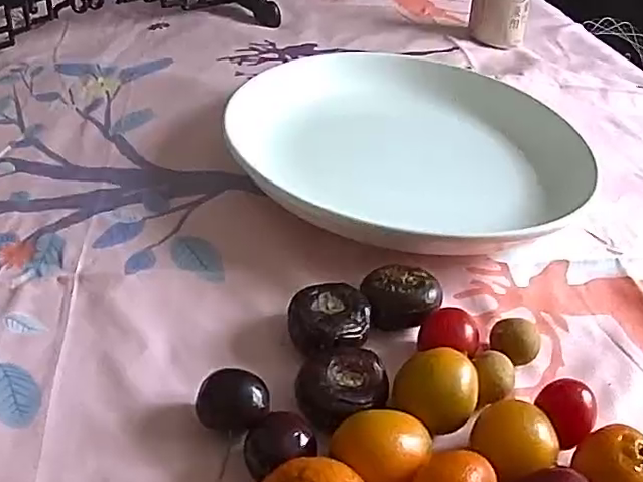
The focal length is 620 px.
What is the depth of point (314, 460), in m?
0.22
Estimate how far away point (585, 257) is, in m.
0.35
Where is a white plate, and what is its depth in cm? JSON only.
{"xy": [415, 155], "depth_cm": 41.7}
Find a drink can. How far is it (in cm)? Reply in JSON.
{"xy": [500, 10], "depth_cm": 57.4}
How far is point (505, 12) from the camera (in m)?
0.57
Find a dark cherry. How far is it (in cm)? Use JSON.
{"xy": [281, 438], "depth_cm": 23.9}
